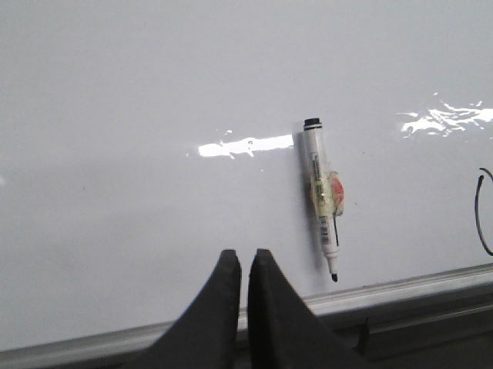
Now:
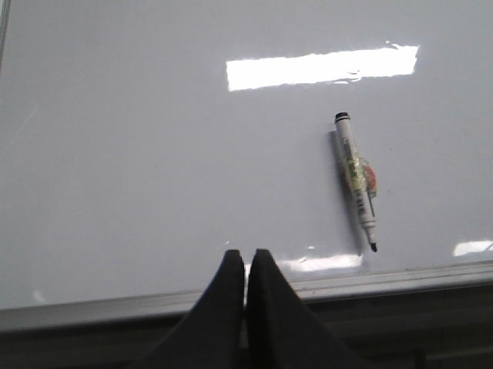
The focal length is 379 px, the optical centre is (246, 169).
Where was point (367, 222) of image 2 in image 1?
[330, 253]
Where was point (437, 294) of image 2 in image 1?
[390, 306]
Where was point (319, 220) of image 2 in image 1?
[279, 241]
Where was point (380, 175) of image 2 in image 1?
[348, 186]
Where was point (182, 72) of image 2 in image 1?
[106, 50]
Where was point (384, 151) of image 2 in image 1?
[356, 157]
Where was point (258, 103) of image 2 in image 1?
[210, 96]
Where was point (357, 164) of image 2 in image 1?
[324, 186]
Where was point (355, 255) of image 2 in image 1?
[314, 276]
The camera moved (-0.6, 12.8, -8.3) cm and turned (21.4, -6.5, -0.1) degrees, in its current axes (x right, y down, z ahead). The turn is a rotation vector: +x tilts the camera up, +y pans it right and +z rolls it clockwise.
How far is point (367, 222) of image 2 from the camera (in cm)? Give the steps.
Same point in image 1: (330, 253)
Lens distortion: small
With the camera's turn undone = (330, 253) rotated by (-21.4, 6.5, 0.1) degrees = (397, 431)
Shift in y = 431 − 222 = 209 px
Pixels from centre = 431 − 169 = 262 px
Depth = (focal length × move down − pixels from centre × move ahead) ÷ shift = (379 × 12.8 − 262 × (-8.3)) ÷ 209 = (4851.2 − (-2174.6)) ÷ 209 = 7025.8 ÷ 209 = 33.6 cm
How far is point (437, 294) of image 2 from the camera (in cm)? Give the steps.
Same point in image 1: (390, 306)
Lens distortion: small
With the camera's turn undone = (390, 306) rotated by (-21.4, 6.5, 0.1) degrees = (488, 519)
Shift in y = 519 − 294 = 225 px
Pixels from centre = 519 − 169 = 350 px
Depth = (focal length × move down − pixels from centre × move ahead) ÷ shift = (379 × 12.8 − 350 × (-8.3)) ÷ 225 = (4851.2 − (-2905)) ÷ 225 = 7756.2 ÷ 225 = 34.5 cm
